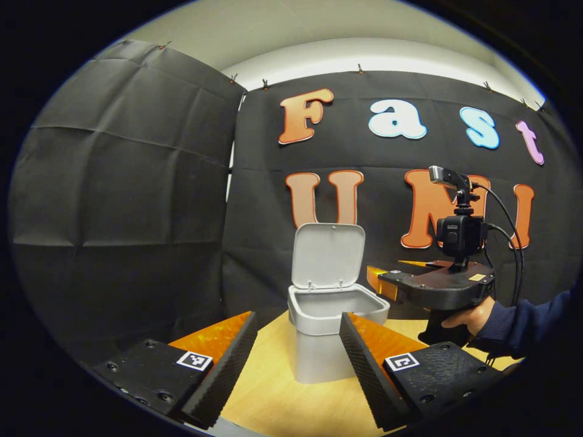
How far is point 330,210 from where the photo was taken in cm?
79.5

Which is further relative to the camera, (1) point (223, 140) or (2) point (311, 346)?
(1) point (223, 140)

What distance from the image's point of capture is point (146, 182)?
0.543 meters

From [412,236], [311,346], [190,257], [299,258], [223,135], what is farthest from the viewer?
[223,135]

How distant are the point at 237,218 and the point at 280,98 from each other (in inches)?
31.85

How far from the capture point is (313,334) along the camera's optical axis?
0.331m

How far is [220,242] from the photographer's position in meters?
0.922

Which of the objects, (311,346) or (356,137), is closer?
(311,346)

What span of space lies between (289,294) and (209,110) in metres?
0.978

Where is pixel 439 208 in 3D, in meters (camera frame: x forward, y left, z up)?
(0.577, -0.558, 0.046)

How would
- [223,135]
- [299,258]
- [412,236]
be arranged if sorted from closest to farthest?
[299,258] < [412,236] < [223,135]

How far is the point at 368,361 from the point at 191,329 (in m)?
0.928

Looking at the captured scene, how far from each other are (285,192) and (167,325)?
870 mm

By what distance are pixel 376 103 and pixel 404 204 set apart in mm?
544

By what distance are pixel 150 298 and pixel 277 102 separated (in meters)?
1.245

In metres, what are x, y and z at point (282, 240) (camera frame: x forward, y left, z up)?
(0.898, 0.041, -0.114)

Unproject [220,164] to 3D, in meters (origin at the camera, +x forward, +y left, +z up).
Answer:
(0.898, 0.355, 0.306)

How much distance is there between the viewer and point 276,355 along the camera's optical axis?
50.6 cm

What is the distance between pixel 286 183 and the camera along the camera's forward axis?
2.926 feet

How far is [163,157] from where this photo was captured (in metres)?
0.598

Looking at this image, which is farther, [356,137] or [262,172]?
[262,172]

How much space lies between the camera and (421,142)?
611mm

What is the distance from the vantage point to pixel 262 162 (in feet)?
3.066
